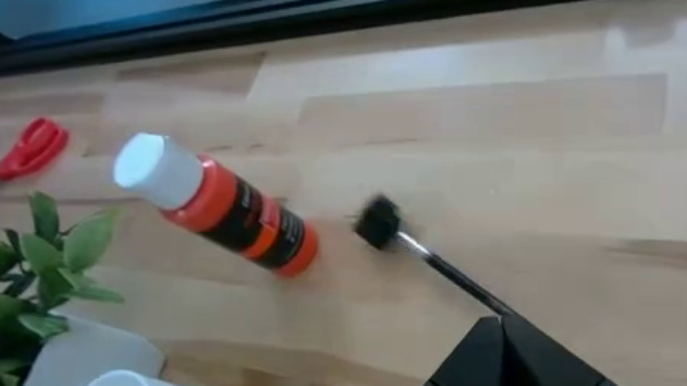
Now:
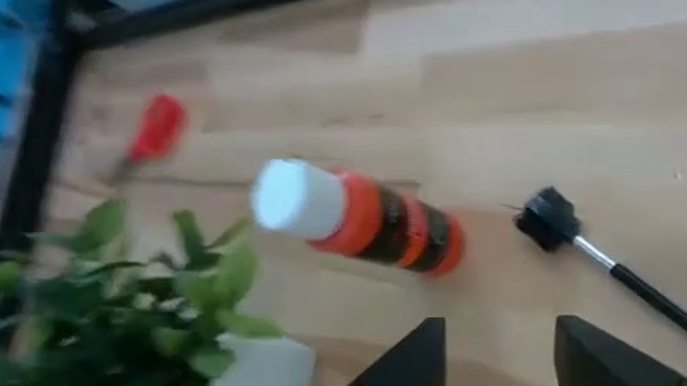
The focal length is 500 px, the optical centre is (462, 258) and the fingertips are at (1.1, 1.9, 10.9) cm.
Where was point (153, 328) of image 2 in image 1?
out of view
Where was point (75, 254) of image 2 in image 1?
out of view
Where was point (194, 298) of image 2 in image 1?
[36, 262]
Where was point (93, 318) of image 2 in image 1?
out of view
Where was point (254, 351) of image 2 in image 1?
[91, 332]
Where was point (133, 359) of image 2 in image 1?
out of view
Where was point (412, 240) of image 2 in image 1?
[264, 229]
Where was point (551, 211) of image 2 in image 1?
[380, 212]
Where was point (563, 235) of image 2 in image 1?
[389, 232]
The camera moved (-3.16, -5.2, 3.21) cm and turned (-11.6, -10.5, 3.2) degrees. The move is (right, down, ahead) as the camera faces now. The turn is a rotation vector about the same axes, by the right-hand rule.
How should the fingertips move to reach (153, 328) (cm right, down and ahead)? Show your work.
Match in image 1: out of view, so can't triangulate
Estimated depth ~ 21.6 cm
Right of the camera ~ -13.5 cm
Down from the camera ~ 3.1 cm
Offset = (right, down, depth) - fingertips = (-13.5, 3.1, 21.6) - (1.1, 1.9, 10.9) = (-14.6, 1.2, 10.7) cm
Between the fingers? no
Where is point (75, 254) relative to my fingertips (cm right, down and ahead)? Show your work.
Match in image 1: out of view, so can't triangulate
Estimated depth ~ 21.0 cm
Right of the camera ~ -16.5 cm
Down from the camera ~ -0.2 cm
Offset = (right, down, depth) - fingertips = (-16.5, -0.2, 21.0) - (1.1, 1.9, 10.9) = (-17.6, -2.1, 10.1) cm
Between the fingers? no
